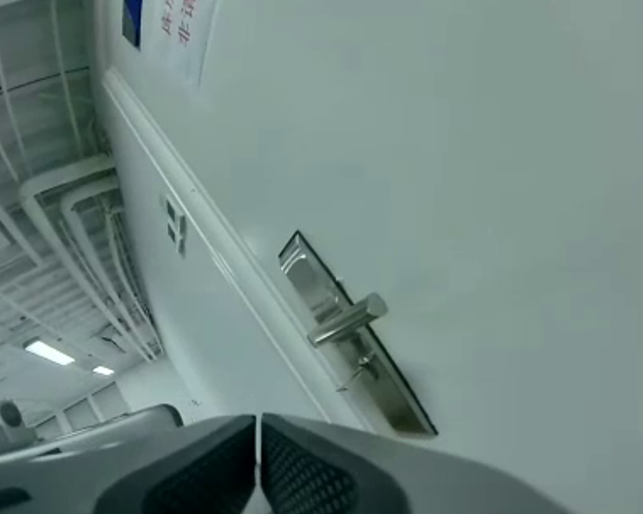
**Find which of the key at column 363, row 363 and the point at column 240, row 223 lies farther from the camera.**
The point at column 240, row 223

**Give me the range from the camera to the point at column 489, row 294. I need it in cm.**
About 20.8 cm

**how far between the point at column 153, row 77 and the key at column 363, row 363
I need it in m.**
About 0.679 m

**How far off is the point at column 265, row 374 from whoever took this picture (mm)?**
About 647 mm

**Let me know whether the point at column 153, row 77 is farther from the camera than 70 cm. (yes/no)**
No

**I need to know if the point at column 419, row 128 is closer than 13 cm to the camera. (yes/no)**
No

